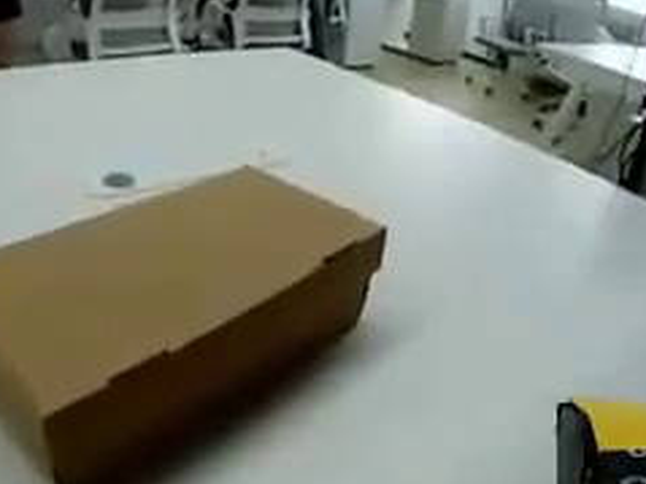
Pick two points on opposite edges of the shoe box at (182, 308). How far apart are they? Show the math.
True span ≈ 17.0 cm
Edges: (116, 209), (245, 403)
Apparent span = √((245 − 116)² + (403 − 209)²) = 233 px
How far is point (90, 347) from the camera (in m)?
0.292
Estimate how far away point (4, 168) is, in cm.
69.0
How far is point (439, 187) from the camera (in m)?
0.742
